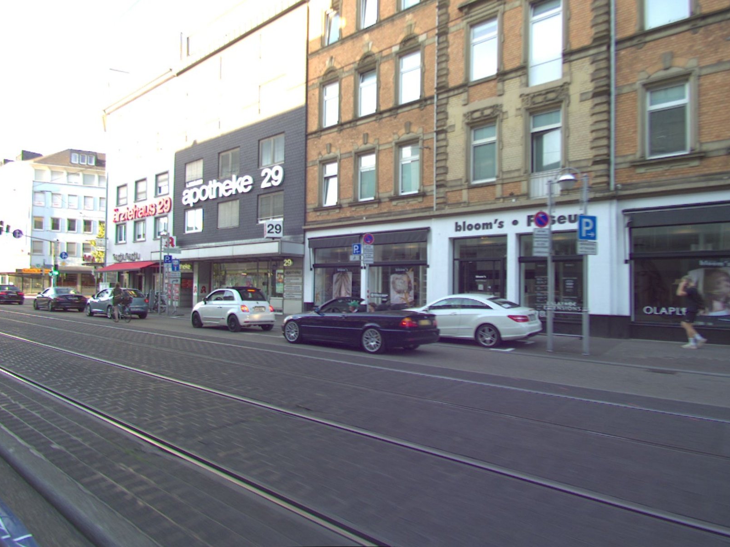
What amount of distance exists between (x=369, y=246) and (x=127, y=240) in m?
26.2

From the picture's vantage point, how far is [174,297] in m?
30.7

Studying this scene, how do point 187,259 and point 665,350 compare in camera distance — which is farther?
point 187,259

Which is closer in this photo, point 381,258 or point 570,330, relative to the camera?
point 570,330

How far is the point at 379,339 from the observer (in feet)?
33.9

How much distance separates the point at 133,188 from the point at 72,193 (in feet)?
102

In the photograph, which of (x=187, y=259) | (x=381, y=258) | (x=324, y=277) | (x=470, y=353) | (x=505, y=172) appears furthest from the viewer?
(x=187, y=259)

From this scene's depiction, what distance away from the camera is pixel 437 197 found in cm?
1785

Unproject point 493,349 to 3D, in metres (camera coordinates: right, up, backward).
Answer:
(3.38, -1.94, -12.14)

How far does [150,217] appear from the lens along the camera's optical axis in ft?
109

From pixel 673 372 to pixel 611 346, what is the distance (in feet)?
9.92

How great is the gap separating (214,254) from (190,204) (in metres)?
6.29

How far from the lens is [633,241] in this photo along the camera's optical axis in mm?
14090

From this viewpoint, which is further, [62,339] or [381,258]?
[381,258]

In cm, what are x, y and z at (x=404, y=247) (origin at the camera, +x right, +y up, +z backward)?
(170, 108, -1990)

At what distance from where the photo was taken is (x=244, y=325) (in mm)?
14921

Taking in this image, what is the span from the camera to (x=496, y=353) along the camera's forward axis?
11.5m

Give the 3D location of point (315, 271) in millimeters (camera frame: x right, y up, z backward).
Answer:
(-2489, 97, -22560)

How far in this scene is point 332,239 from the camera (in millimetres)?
21358

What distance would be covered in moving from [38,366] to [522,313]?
35.1 feet

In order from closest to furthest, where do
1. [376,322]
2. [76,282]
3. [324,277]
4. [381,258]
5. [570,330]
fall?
1. [376,322]
2. [570,330]
3. [381,258]
4. [324,277]
5. [76,282]

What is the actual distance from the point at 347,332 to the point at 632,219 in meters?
9.34

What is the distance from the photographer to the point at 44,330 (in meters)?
14.1
